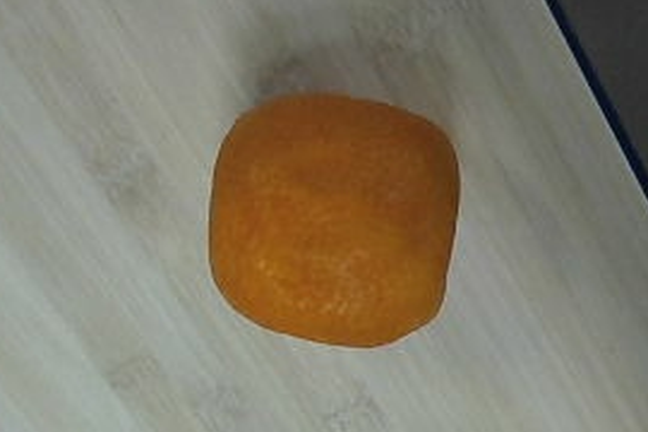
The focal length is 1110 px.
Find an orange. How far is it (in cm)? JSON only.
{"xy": [334, 202], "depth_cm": 25.8}
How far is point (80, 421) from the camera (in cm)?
35.2
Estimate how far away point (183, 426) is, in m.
0.35
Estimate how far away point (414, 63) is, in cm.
30.7
